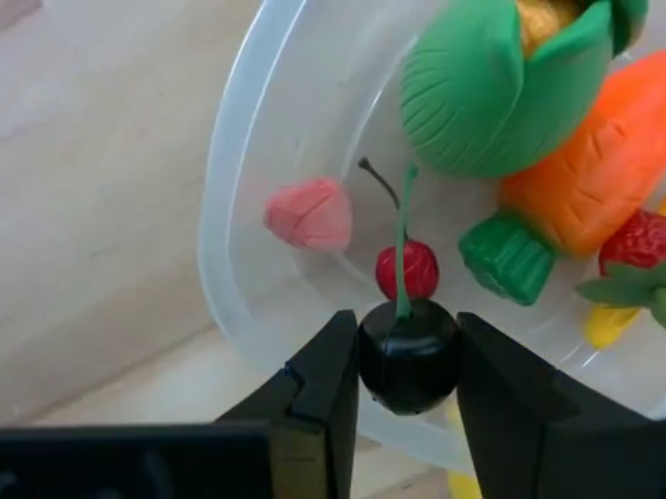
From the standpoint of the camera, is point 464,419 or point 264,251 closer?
point 464,419

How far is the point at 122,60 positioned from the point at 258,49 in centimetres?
6.4

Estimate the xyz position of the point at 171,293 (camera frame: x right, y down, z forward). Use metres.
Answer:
(-0.074, 0.020, 0.211)

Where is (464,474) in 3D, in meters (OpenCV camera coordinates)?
(0.056, 0.095, 0.185)

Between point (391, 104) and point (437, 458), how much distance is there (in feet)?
0.489

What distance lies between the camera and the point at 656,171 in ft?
0.413

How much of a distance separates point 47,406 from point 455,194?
0.713 ft

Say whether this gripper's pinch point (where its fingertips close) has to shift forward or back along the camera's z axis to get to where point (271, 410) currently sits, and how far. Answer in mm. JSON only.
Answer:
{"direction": "back", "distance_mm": 47}

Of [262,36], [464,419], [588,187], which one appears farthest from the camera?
[262,36]

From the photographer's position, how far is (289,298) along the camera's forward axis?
0.201 m

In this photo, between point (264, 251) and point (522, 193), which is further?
point (264, 251)

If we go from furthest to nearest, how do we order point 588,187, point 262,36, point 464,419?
point 262,36
point 588,187
point 464,419

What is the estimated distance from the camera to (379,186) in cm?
19.0

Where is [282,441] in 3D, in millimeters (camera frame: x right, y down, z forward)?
(-4, 17, 40)

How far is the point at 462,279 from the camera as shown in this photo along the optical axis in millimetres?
191

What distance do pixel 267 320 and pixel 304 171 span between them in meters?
0.068

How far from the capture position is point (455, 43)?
0.332 ft

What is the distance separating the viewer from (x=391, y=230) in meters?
0.192

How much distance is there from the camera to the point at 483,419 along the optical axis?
0.256 ft

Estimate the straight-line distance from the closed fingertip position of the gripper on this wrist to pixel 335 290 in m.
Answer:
0.092

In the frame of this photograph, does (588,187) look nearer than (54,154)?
Yes

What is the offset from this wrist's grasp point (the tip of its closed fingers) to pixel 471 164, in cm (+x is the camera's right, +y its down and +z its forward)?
(1.9, -4.3, 0.8)

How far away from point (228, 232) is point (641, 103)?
158 millimetres

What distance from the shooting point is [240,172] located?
19.3 centimetres

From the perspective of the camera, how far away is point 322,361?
3.07 inches

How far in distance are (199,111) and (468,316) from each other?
15.2 cm

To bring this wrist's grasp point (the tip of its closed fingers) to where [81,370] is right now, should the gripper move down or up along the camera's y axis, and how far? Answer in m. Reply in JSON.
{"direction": "down", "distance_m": 0.038}
